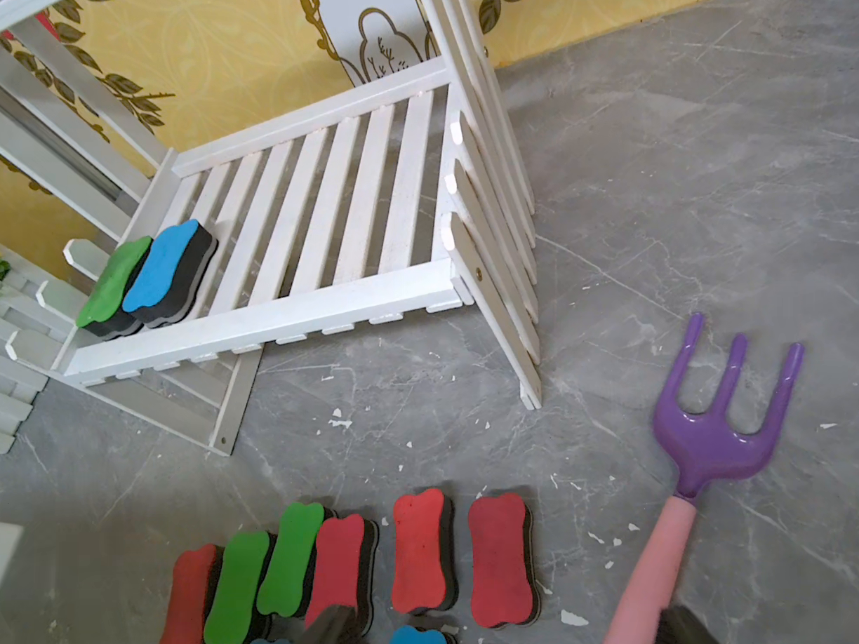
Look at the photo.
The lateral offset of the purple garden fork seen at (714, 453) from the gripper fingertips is 13.0 cm right.
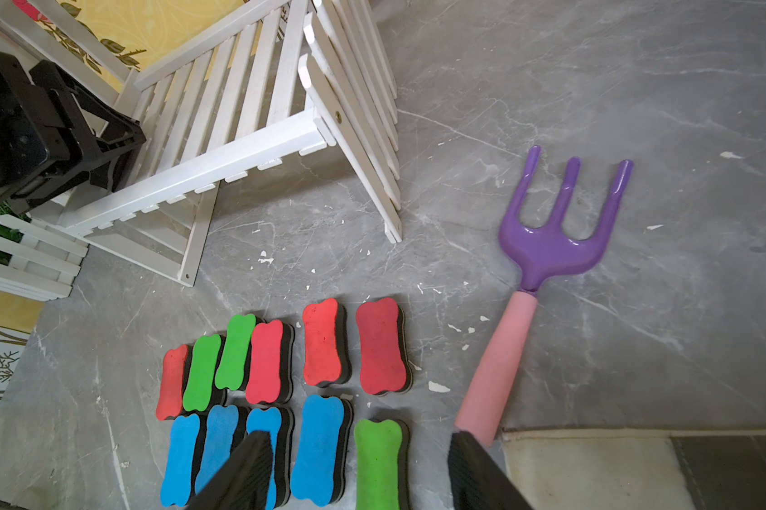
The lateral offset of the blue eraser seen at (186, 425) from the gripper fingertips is 16.6 cm left.
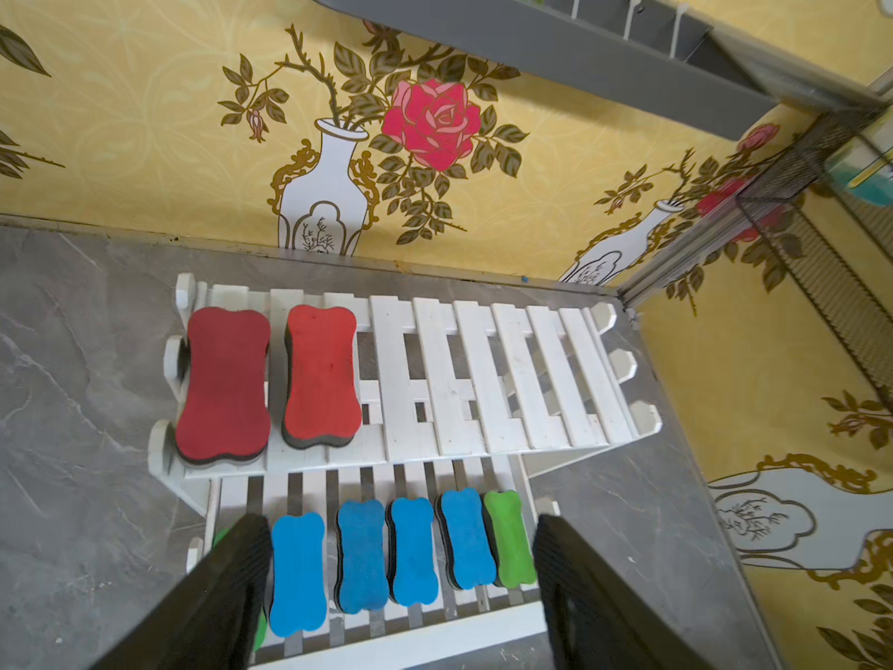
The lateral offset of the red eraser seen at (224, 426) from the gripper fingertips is 7.8 cm left.
